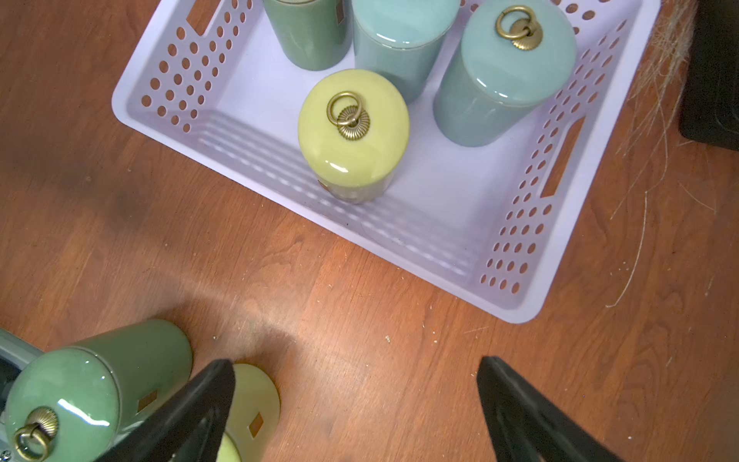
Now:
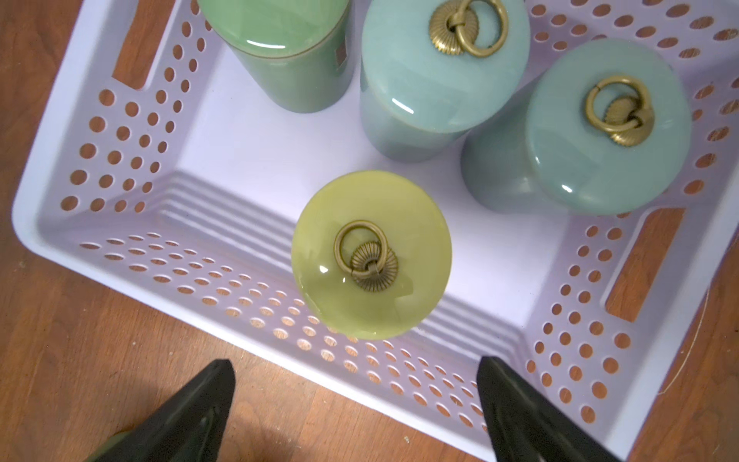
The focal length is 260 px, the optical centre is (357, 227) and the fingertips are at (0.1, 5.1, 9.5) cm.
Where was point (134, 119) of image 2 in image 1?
[194, 56]
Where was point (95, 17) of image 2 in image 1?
out of view
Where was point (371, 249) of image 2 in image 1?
[351, 109]
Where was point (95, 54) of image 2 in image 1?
[179, 1]
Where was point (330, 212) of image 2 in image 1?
[326, 89]
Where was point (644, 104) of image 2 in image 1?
[532, 19]
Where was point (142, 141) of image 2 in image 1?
[196, 75]
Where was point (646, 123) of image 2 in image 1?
[534, 31]
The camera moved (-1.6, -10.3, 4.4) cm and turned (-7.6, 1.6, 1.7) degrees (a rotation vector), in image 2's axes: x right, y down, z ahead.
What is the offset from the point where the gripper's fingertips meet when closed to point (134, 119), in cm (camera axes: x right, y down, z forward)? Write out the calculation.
In image 1: (194, 56)
Lens distortion: small, but non-square pixels can throw off triangulation
Estimated depth ≈ 15.9 cm
Right of the camera ≈ -13.7 cm
Down from the camera ≈ -6.2 cm
From the fingertips = (right, down, depth) − fingertips = (-13.7, -6.2, 15.9) − (0.1, 5.1, 9.5) = (-13.8, -11.3, 6.4) cm
Is that point where the fingertips would close? no
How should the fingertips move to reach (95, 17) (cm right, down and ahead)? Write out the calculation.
In image 1: out of view, so can't triangulate
Estimated depth ≈ 12.8 cm
Right of the camera ≈ -13.0 cm
Down from the camera ≈ -9.7 cm
From the fingertips = (right, down, depth) − fingertips = (-13.0, -9.7, 12.8) − (0.1, 5.1, 9.5) = (-13.1, -14.8, 3.3) cm
Is that point where the fingertips would close? no
